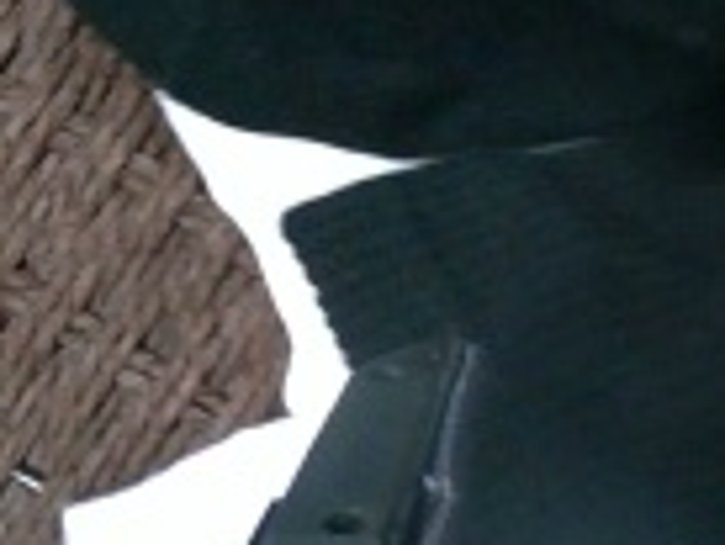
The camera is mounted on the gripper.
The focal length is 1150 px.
At what distance from the camera does pixel 320,145 appear in inches? Number only. -> 7.4
which is nearer, pixel 13,103 or pixel 632,298 -> pixel 632,298
Range to pixel 224,134 in inches? Number only. -> 7.8
Find the real distance, not the image one, between pixel 320,145 and pixel 632,298. Use inches. Number only. -> 2.4
How far is pixel 669,55 away from pixel 224,134 in inches? Number only. -> 3.0
Distance, pixel 521,288 to pixel 13,103 in inches? Number only. -> 3.9
Can you tell how far pixel 537,150 is from the camera in inches? Number only. -> 6.6
